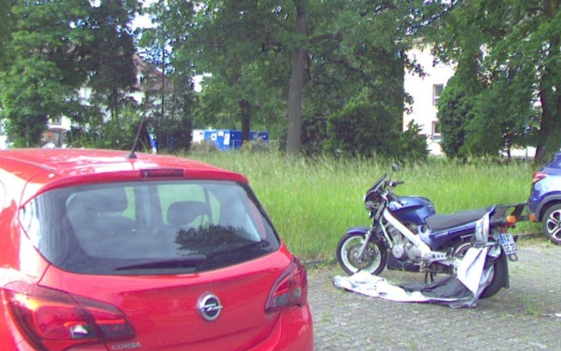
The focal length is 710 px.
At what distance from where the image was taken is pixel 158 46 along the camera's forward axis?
50039 mm

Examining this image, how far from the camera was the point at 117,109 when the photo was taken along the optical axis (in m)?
51.5

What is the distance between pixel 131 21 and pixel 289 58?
2210 centimetres

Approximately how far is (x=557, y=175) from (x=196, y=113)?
42.8 meters

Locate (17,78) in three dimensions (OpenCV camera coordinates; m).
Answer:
(-17.68, -6.29, 46.48)

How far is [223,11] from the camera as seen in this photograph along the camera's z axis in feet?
98.1

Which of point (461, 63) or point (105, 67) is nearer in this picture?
point (461, 63)

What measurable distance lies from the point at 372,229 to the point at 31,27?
46.6 meters

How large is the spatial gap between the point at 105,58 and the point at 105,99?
9.07 feet

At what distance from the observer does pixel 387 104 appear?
1426 inches

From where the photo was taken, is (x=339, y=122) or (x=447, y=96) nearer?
(x=339, y=122)

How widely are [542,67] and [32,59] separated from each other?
32478mm

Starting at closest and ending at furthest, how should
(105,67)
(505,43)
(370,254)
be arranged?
(370,254) → (505,43) → (105,67)

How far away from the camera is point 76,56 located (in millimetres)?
55335

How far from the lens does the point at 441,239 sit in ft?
24.1

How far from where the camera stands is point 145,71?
49505mm

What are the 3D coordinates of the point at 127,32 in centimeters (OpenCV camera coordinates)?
(-1145, -1029, 5201)

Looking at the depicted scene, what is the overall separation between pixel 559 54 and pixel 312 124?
13.6 metres

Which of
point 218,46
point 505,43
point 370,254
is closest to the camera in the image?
point 370,254

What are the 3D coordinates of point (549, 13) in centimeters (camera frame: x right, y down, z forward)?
(1320, -774, 3550)

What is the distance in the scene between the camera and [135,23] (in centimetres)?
5361

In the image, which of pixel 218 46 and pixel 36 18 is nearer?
pixel 218 46

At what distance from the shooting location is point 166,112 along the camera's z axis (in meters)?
50.9
